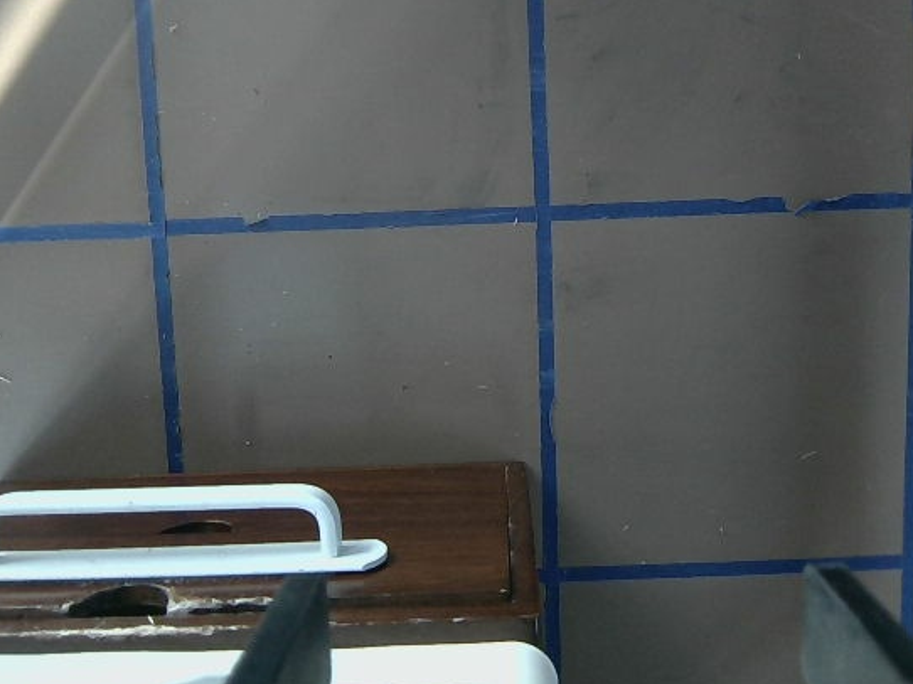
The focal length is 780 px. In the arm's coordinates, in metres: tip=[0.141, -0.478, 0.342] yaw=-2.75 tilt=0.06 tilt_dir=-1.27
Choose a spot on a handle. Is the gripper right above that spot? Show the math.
Handle: pixel (317, 555)
Where the gripper would land: (523, 372)
Error right in the picture ≈ -0.097 m
Error up in the picture ≈ -0.060 m
Picture right, in the arm's axes = (cos(yaw), sin(yaw)) = (cos(-2.75), sin(-2.75)) = (-0.924, -0.382)
Picture up, in the arm's axes = (-sin(yaw), cos(yaw)) = (0.382, -0.924)
Move = error right × picture right + error up × picture up = -0.097 × (-0.924, -0.382) + (-0.060) × (0.382, -0.924) = (0.067, 0.092) m
New position = tip + move = (0.141, -0.478) + (0.067, 0.092) = (0.208, -0.386) m
Distance to move = √(0.067² + 0.092²) = 0.114 m
Lined up (within 0.02 m)? 0.114 ≥ 0.02, so no
